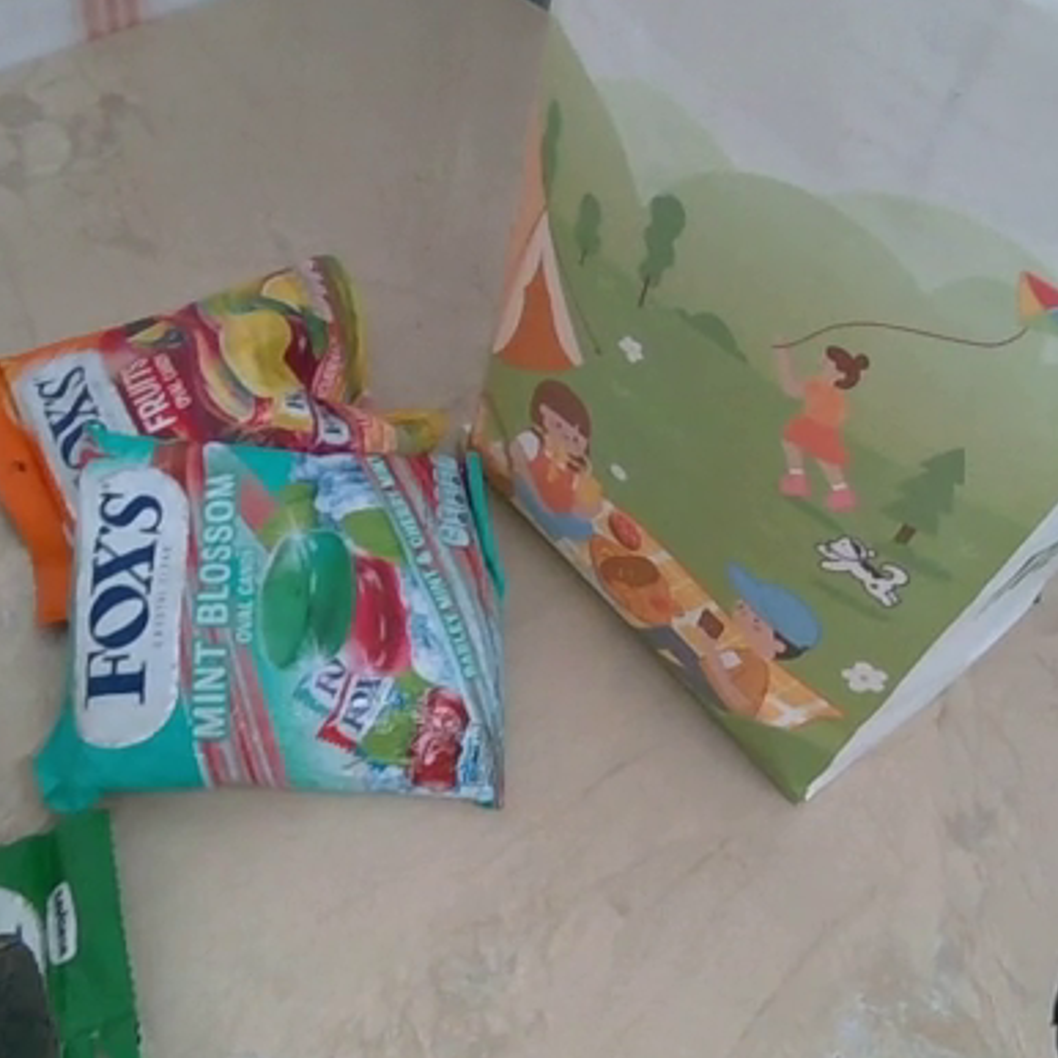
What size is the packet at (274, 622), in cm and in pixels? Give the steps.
Actual size ≈ 13.8 cm
Edge pixels: (74, 620), (496, 626)
Size in the image = √((496 − 74)² + (626 − 620)²) = 422 px
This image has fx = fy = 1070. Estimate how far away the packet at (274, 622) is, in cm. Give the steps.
Depth = focal length × actual size ÷ size in the image = 1070 × 13.8 ÷ 422 = 35.0 cm
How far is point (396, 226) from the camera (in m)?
0.531
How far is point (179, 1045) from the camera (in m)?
0.308
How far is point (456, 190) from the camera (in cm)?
55.6
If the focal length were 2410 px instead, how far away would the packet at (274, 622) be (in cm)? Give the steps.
Depth = focal length × actual size ÷ size in the image = 2410 × 13.8 ÷ 422 = 78.8 cm
